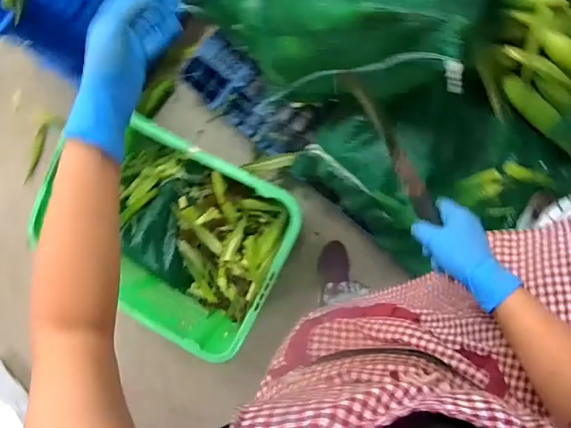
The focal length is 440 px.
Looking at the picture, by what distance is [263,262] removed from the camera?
1221 millimetres

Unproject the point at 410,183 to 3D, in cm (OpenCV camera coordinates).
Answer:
(14.5, -3.4, 49.4)

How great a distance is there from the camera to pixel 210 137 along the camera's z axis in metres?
1.423

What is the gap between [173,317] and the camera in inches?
44.46

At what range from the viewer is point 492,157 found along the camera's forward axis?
0.888 m

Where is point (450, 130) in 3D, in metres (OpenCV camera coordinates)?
(0.359, -0.175, 0.892)

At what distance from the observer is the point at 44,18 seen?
819mm

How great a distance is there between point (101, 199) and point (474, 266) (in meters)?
0.366

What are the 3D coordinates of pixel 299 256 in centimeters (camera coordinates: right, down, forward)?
(4.3, 13.4, 137.7)

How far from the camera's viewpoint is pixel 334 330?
593 mm

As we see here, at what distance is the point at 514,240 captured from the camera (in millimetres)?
534

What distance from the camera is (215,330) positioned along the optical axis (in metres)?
1.173

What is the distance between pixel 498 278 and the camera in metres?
0.412
